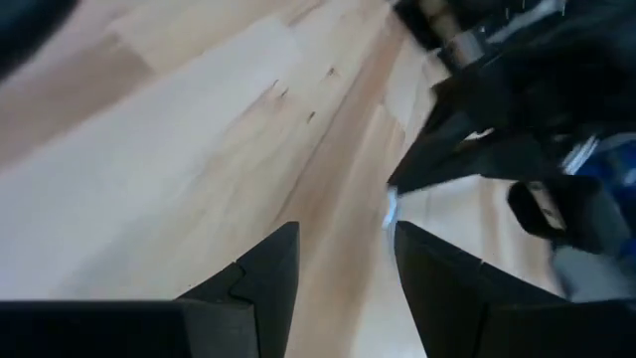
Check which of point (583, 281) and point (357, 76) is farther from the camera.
point (583, 281)
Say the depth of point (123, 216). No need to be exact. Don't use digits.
fourteen centimetres
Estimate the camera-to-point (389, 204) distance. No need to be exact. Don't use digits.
twenty-six centimetres
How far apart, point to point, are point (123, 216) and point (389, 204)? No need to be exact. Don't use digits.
nineteen centimetres
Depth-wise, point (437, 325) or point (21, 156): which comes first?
point (437, 325)
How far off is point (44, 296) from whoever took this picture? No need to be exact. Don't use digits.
eleven centimetres
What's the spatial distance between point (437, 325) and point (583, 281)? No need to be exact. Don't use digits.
fifty-four centimetres
